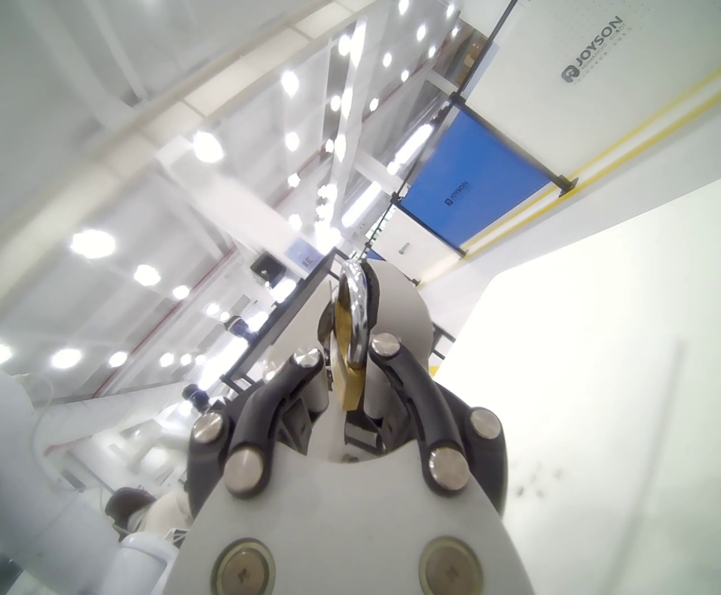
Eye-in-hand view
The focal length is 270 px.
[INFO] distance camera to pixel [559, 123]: 1.78 meters
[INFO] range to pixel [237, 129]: 3.68 meters
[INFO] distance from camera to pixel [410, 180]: 2.91 meters
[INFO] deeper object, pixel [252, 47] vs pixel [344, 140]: Pixel [344, 140]
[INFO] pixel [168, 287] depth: 4.77 meters
